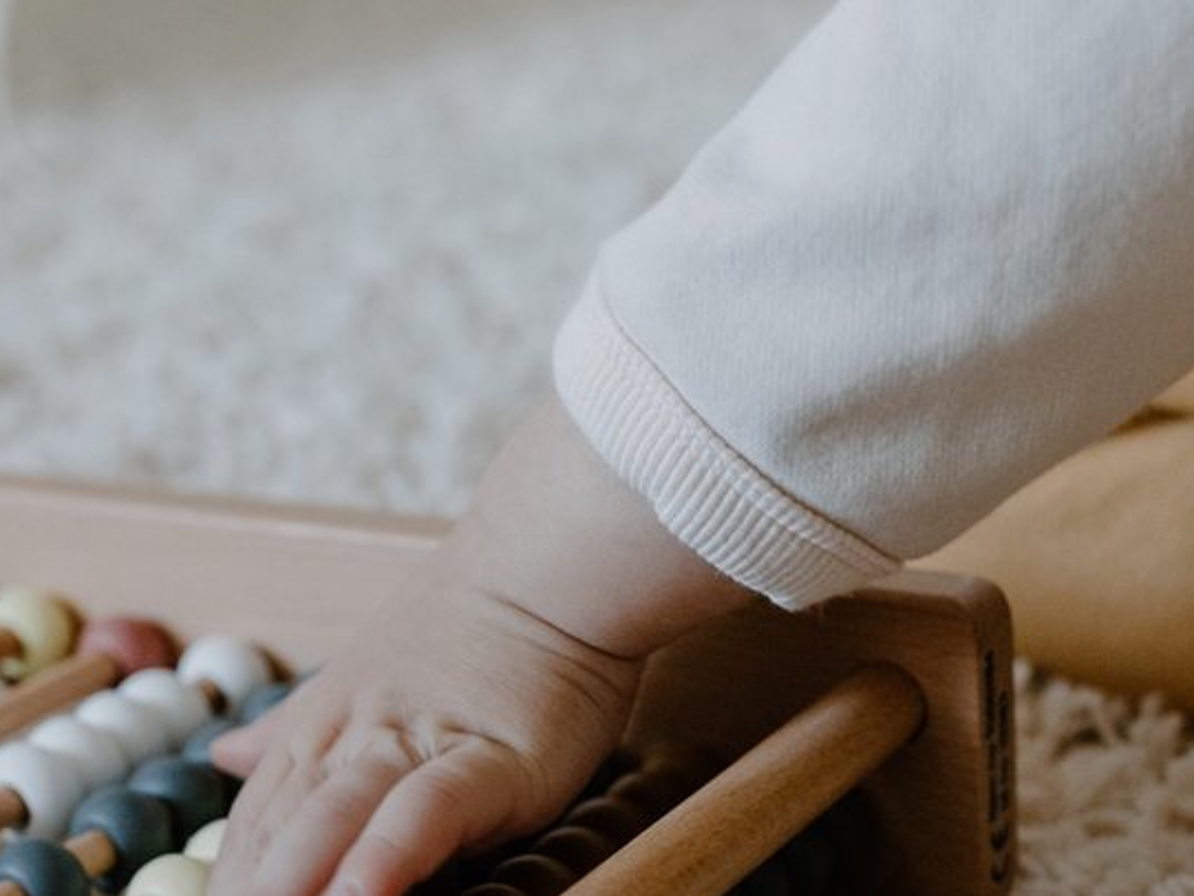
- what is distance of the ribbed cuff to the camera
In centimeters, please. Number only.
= 70.1
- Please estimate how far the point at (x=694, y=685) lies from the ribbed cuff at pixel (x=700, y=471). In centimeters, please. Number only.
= 9.9
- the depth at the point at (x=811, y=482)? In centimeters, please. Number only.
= 69.8
